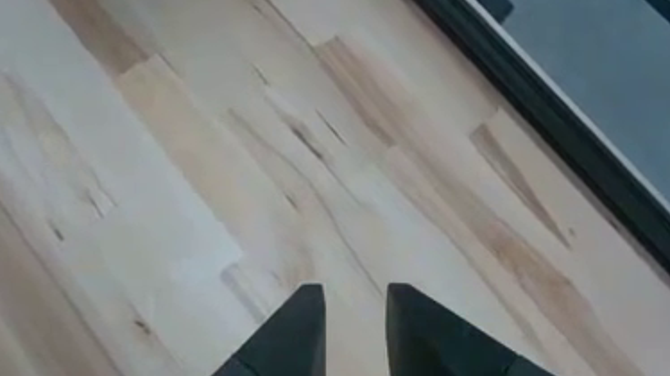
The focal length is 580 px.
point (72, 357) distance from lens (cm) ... 31.0
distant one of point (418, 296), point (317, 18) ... point (317, 18)
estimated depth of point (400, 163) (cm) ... 40.0
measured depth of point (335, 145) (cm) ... 39.5
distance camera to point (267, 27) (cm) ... 41.9
